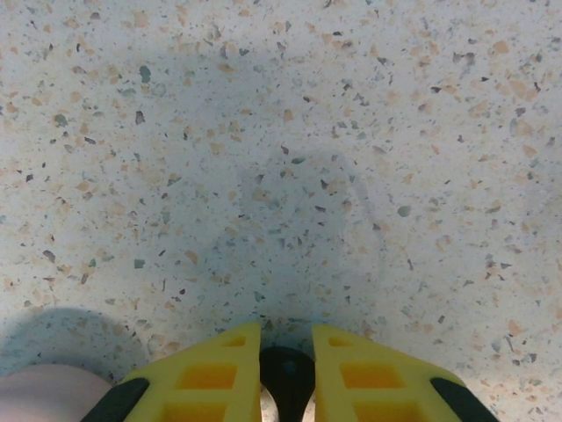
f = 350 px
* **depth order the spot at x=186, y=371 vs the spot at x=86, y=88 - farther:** The spot at x=86, y=88.
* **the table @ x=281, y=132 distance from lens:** 9.3 cm.
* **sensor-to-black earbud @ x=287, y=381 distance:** 8.8 cm.
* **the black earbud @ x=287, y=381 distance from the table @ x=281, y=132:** 6.5 cm.
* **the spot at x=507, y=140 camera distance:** 9.2 cm.
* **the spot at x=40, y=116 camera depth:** 9.4 cm.
